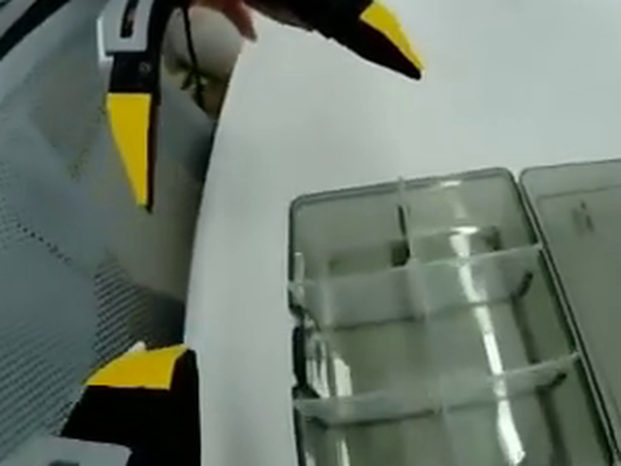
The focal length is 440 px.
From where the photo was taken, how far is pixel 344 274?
0.246m

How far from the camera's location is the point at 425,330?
21.5cm

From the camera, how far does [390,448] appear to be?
18.7 centimetres

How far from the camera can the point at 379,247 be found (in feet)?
0.818

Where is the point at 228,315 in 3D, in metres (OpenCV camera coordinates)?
(-0.049, 0.048, 0.249)

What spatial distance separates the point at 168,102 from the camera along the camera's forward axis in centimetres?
32.0

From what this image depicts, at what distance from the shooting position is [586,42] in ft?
1.041

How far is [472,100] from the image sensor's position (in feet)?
0.989

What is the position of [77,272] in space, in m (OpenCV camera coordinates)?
(-0.156, 0.031, 0.260)

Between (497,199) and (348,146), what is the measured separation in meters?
0.124

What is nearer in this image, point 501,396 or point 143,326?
point 501,396

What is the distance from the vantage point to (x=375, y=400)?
165 millimetres

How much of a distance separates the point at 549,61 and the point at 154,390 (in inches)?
14.52

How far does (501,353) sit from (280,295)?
0.123 meters

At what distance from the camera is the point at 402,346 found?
0.702 ft

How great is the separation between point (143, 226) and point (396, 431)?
0.689 feet

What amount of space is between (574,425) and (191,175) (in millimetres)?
295

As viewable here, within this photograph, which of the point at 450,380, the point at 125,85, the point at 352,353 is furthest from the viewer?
the point at 352,353

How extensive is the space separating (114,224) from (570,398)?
11.23 inches

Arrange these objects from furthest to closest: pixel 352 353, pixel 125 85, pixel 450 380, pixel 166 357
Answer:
1. pixel 352 353
2. pixel 450 380
3. pixel 125 85
4. pixel 166 357

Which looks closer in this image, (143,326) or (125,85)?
(125,85)

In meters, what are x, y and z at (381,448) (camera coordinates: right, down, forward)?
(0.026, 0.102, 0.188)

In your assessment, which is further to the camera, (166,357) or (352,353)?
(352,353)
